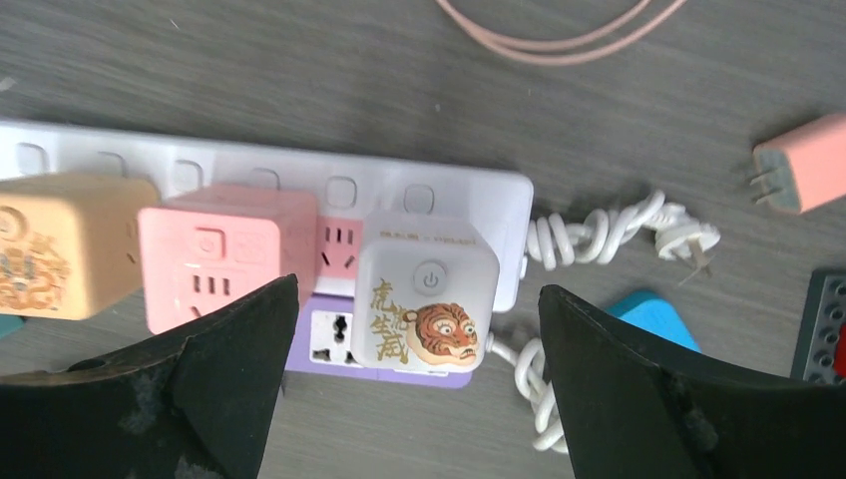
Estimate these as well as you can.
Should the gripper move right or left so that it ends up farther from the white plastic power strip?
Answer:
right
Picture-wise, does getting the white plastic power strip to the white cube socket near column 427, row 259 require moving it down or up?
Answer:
down
